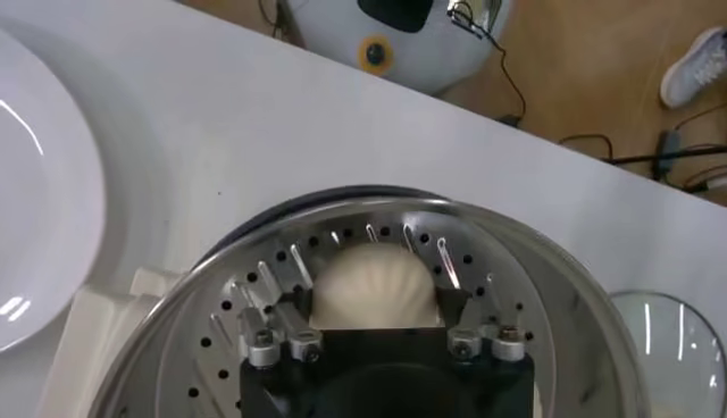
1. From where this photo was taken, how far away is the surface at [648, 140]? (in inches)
Approx. 46.6in.
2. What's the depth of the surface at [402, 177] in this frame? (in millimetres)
Approx. 398mm.
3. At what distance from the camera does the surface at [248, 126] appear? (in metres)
Approx. 0.370m.
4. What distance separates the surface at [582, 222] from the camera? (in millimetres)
Approx. 433mm.
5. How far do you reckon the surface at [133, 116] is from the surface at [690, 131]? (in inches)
Approx. 60.7in.
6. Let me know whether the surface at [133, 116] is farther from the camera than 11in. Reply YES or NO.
YES.
